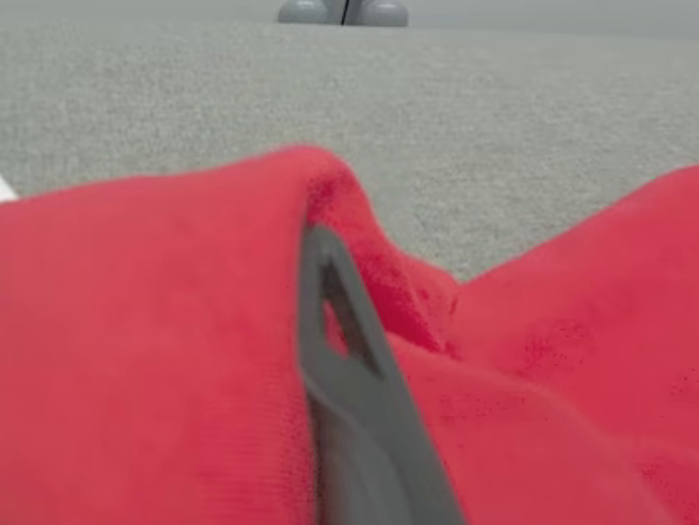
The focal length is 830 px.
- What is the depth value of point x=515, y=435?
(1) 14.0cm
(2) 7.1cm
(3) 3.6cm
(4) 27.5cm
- 1
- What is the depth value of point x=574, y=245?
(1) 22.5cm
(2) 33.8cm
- 1
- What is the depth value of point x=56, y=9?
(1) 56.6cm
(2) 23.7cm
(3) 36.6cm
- 1
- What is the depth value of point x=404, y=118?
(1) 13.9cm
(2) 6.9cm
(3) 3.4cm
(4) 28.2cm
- 4
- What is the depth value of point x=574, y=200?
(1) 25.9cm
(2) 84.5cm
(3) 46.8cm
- 1
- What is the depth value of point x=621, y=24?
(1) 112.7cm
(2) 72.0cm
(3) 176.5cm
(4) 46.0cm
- 2
